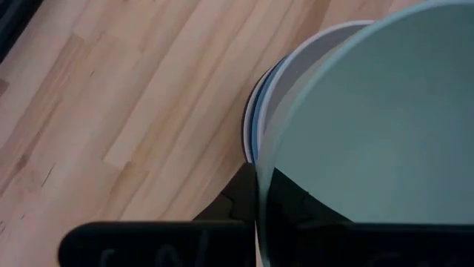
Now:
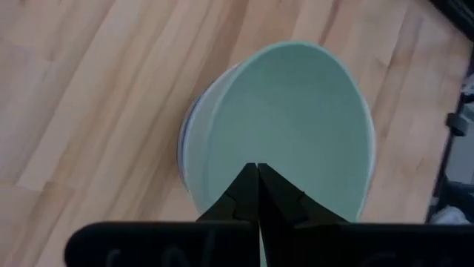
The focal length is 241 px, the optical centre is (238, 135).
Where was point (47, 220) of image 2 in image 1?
[123, 196]
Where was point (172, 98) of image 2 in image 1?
[244, 95]
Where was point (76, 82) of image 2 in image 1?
[161, 73]
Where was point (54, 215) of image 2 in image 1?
[130, 193]
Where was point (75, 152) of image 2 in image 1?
[153, 138]
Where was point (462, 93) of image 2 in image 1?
out of view
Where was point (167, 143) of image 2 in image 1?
[235, 139]
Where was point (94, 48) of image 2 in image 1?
[179, 42]
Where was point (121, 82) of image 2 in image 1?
[199, 76]
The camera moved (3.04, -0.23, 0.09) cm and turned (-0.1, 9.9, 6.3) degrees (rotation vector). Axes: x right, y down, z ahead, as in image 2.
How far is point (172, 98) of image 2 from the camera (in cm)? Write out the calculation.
Same point in image 1: (244, 95)
Lens distortion: small
Without the rotation = (244, 95) rotated by (0.1, -9.9, -6.3) degrees = (198, 96)
Disparity in x = 198 - 172 = 26 px
Pixels from centre = 198 - 238 = -40 px
Depth = (focal length * move right - pixels from centre * move ahead) / disparity = (241 * 3.04 - (-40) * 0.09) / 26 = (732.64 - (-3.6)) / 26 = 736.24 / 26 = 28.3 cm
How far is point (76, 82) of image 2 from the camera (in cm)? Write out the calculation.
Same point in image 1: (161, 73)
Lens distortion: small
Without the rotation = (161, 73) rotated by (0.1, -9.9, -6.3) degrees = (105, 80)
Disparity in x = 105 - 76 = 29 px
Pixels from centre = 105 - 238 = -133 px
Depth = (focal length * move right - pixels from centre * move ahead) / disparity = (241 * 3.04 - (-133) * 0.09) / 29 = (732.64 - (-11.97)) / 29 = 744.61 / 29 = 25.7 cm
